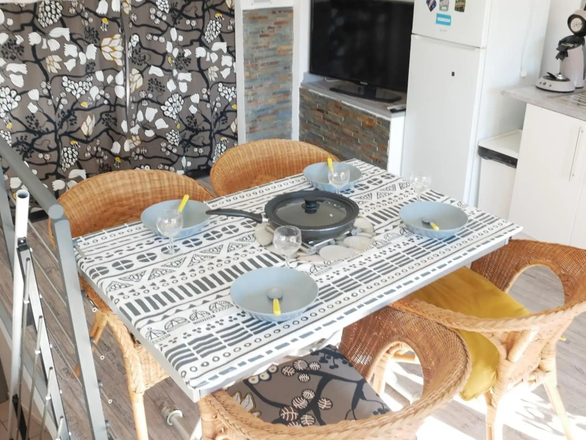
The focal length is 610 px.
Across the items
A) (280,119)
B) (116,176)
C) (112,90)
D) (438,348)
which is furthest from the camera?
(280,119)

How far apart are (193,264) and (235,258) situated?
12 cm

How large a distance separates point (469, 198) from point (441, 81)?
2.35 feet

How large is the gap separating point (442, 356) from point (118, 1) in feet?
9.62

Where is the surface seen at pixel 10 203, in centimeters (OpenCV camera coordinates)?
(-168, -10, 374)

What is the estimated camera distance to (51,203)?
162cm

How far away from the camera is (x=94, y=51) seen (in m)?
3.64

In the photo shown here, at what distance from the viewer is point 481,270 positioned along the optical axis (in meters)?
2.25

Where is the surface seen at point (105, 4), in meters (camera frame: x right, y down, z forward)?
(-1.09, -1.26, 3.56)

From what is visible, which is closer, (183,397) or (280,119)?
(183,397)

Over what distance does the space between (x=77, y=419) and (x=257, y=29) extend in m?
2.79

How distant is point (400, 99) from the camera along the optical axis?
3992 millimetres

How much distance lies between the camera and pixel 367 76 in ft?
13.5

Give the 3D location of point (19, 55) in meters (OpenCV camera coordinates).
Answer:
(-1.50, -0.91, 3.41)

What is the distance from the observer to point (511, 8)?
10.5 feet

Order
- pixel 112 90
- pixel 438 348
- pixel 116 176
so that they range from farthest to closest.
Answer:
pixel 112 90 > pixel 116 176 > pixel 438 348

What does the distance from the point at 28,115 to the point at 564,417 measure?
3125 mm

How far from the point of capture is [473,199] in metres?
3.65

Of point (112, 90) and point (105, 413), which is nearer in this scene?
point (105, 413)

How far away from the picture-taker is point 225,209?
2.13 m

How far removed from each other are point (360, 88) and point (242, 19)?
929 mm

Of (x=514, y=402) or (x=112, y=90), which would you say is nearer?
(x=514, y=402)

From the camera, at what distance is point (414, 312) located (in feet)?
5.69
